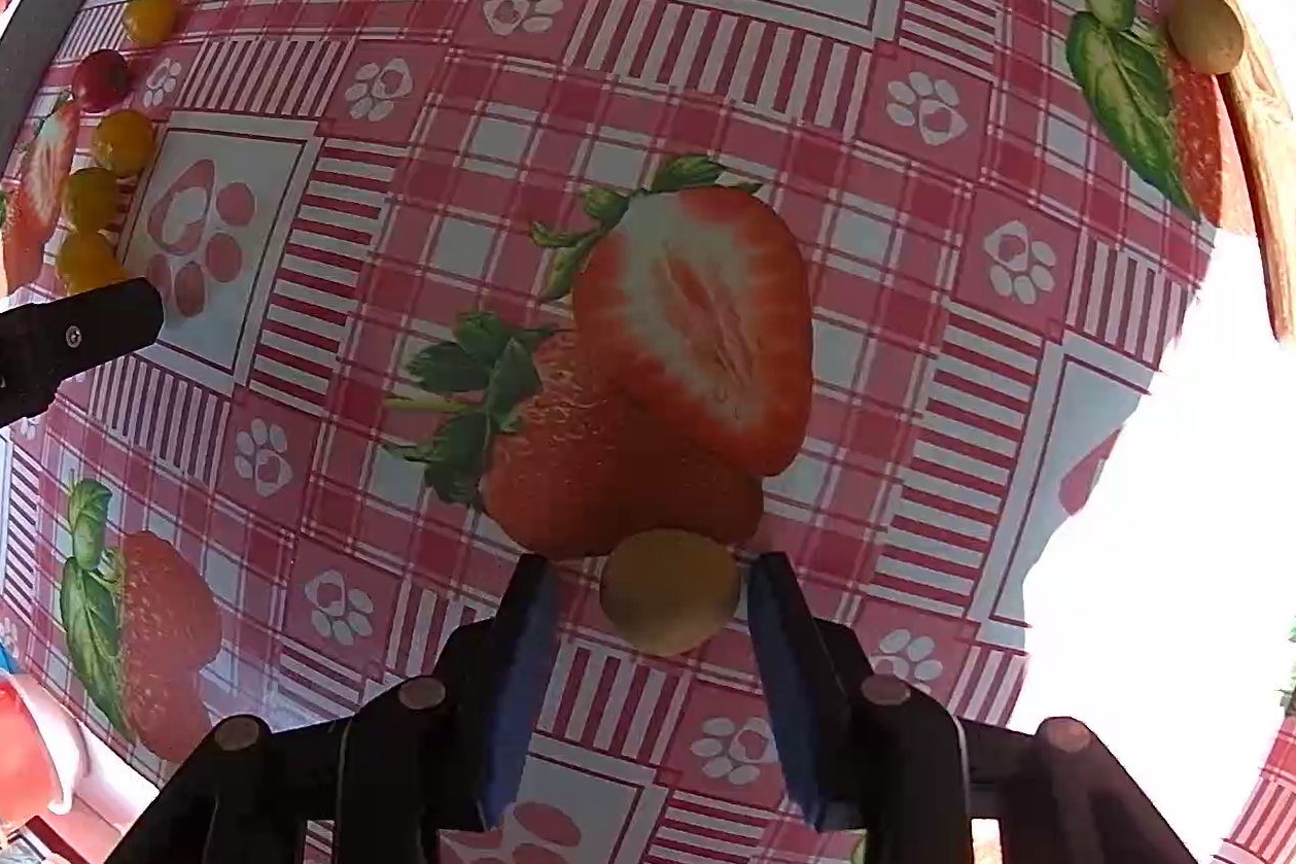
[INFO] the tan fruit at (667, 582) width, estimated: 25 millimeters.
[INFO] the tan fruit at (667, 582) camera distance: 108 millimeters.
